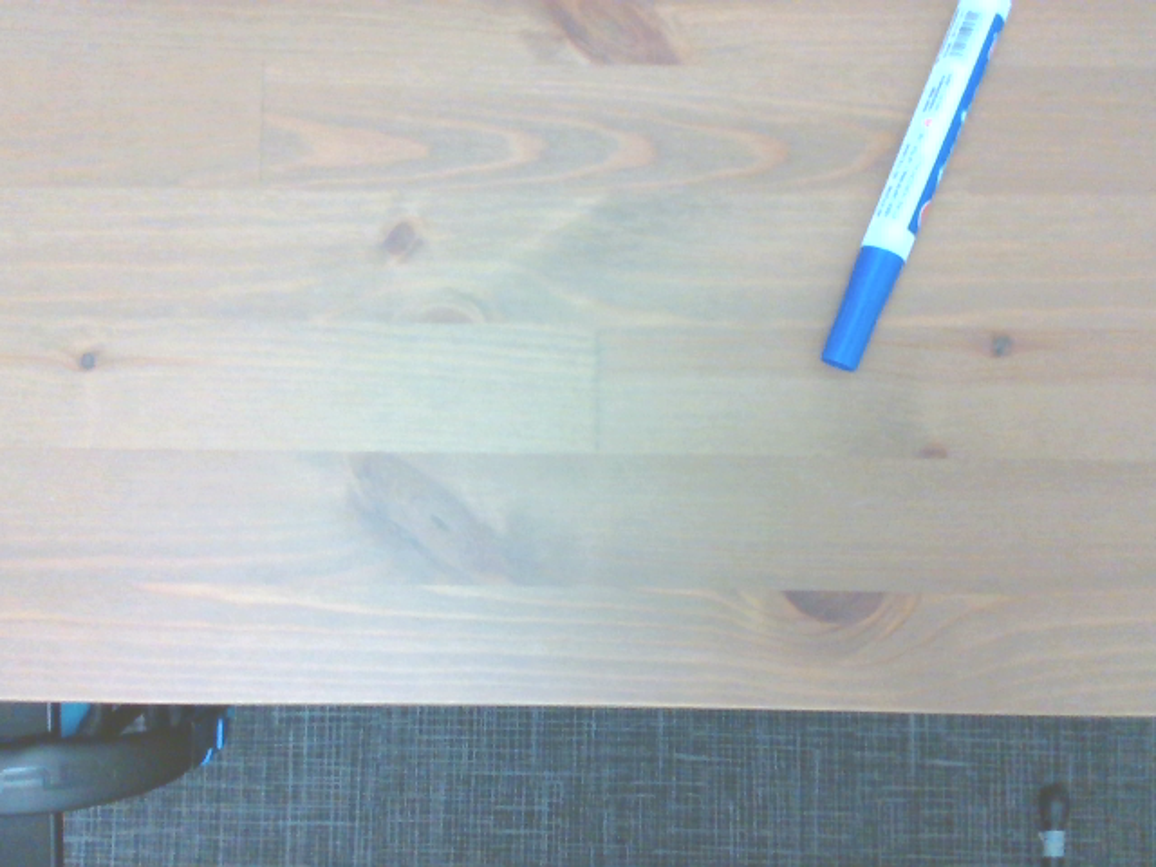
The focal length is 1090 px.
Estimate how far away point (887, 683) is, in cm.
36.9
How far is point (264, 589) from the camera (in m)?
0.376
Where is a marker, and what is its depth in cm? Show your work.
Position in the image: (913, 188)
Edge pixels: (891, 171), (936, 190)
Size in pixels = √((936 - 891)² + (190 - 171)²) = 49 px
Real size ≈ 1.6 cm
Distance from the camera = focal length × real size / size in pixels = 1090 × 1.6 / 49 = 35.6 cm
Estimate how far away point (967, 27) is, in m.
0.365
